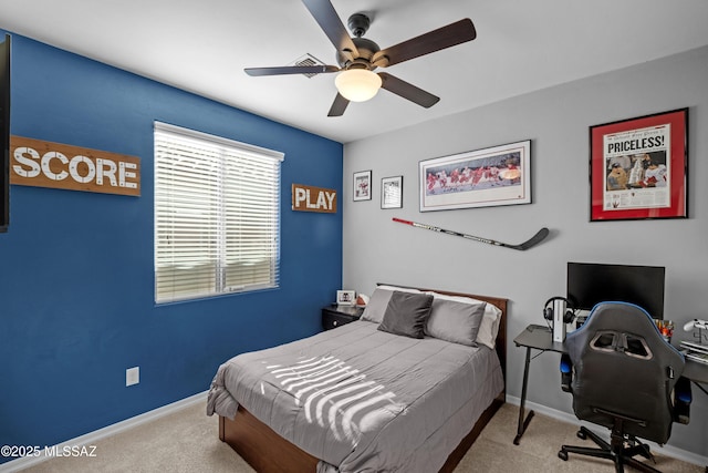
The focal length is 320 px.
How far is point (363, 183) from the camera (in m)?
4.098
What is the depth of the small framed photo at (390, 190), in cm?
379.5
